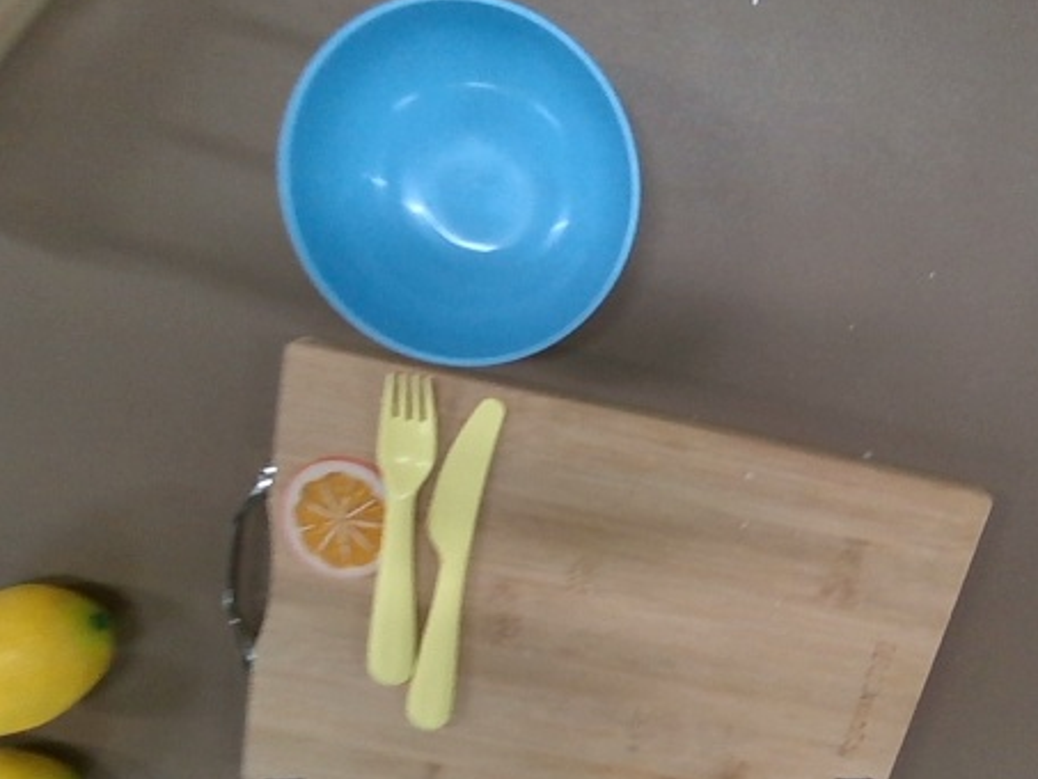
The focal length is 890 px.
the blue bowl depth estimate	0.36 metres
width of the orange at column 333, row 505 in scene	0.05 metres
